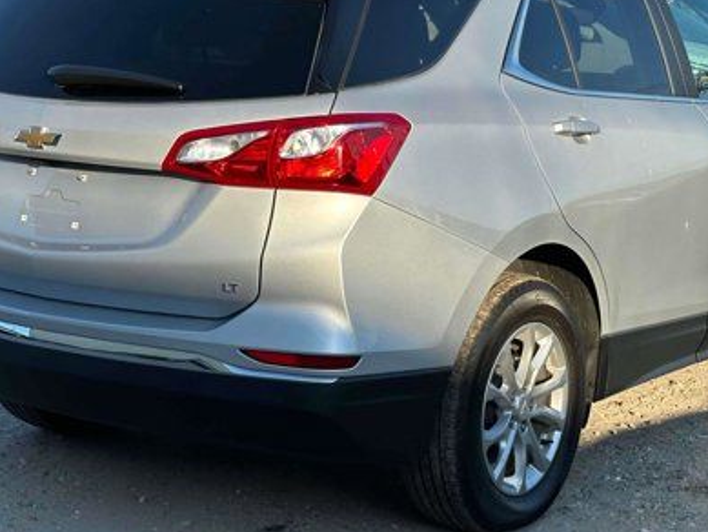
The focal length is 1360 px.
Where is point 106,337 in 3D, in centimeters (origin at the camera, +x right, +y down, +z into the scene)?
(-65, 19, 360)

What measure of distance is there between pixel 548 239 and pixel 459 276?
41 cm

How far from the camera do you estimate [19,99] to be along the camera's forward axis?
383 cm

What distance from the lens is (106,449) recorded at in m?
4.85

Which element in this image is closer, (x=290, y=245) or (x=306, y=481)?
(x=290, y=245)

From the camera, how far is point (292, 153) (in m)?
3.44

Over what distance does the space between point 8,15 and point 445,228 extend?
154 centimetres

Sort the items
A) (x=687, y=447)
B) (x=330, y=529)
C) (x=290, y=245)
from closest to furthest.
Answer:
(x=290, y=245), (x=330, y=529), (x=687, y=447)

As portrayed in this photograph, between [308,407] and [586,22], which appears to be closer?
[308,407]

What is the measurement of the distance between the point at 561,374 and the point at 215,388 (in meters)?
1.23

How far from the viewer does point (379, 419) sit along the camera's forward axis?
3567 mm

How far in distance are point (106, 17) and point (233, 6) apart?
1.33 feet

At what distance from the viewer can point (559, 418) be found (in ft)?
13.8

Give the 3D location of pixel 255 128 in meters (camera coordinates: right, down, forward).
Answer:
(-0.25, -0.35, 3.45)

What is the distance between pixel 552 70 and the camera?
4207 millimetres

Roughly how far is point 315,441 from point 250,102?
2.94 feet

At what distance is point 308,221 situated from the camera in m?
3.42

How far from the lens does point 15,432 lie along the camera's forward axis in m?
4.98

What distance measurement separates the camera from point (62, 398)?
3.73 meters

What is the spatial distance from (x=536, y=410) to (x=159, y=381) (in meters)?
1.23

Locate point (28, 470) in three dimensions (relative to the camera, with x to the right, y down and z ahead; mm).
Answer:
(-1092, 686, 4615)

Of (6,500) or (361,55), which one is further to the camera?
(6,500)

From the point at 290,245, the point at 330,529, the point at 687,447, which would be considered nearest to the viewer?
the point at 290,245
